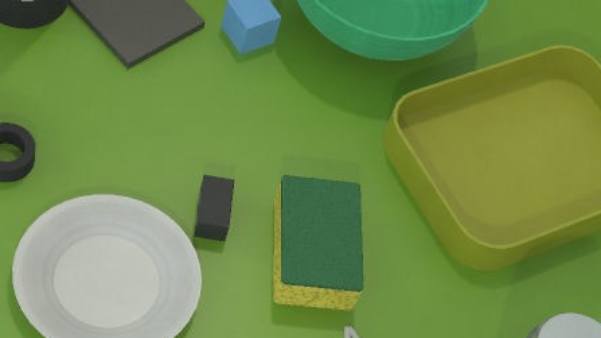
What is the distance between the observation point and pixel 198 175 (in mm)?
1202

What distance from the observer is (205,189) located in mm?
1164

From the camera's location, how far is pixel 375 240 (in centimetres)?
120.1

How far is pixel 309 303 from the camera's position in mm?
1143

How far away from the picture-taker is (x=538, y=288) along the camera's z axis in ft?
3.959

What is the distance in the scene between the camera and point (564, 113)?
4.344 feet

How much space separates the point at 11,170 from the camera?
1144 mm

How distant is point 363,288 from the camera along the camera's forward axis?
46.07 inches

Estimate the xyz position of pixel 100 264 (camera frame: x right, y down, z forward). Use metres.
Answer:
(-0.169, 0.080, 1.126)

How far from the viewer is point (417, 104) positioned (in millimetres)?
1276
